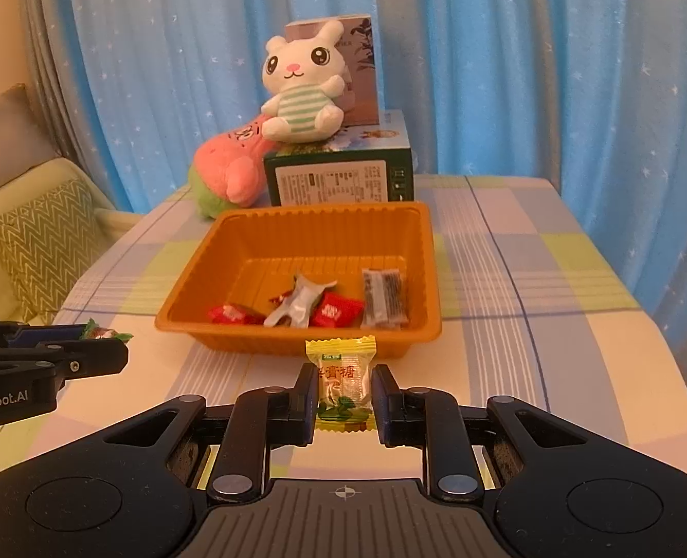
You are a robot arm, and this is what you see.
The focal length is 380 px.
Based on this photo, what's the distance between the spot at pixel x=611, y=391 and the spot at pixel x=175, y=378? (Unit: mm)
445 millimetres
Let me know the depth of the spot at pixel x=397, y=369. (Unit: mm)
363 millimetres
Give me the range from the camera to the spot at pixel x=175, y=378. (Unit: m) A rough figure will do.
0.37 metres
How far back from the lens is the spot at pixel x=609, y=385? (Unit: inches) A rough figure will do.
12 inches
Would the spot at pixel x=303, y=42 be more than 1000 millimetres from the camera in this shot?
no
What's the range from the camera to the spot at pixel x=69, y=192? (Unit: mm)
1074 millimetres
